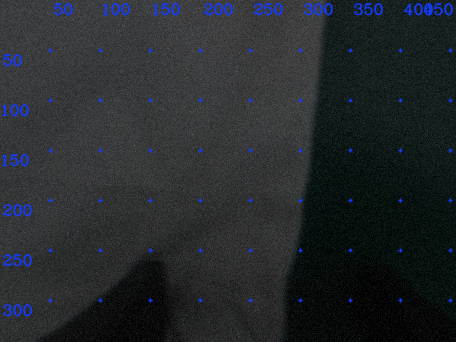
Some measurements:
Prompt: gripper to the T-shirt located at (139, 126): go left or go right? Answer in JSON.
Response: {"answer": "left"}

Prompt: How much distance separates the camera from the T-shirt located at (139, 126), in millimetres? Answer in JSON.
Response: {"answer_mm": 101}

